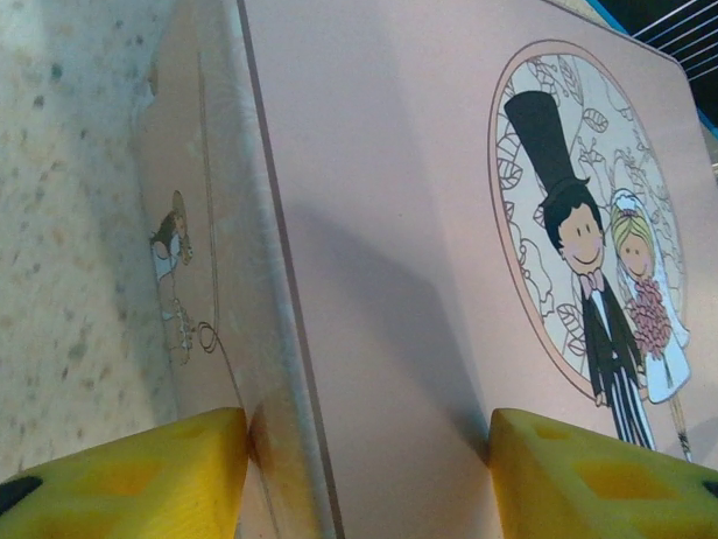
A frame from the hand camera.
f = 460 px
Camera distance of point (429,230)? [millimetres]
96mm
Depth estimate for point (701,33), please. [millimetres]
460mm
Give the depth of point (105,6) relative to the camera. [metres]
0.148m
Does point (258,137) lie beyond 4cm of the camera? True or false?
true
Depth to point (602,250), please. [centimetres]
13.7cm
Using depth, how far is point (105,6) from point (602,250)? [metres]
0.178m
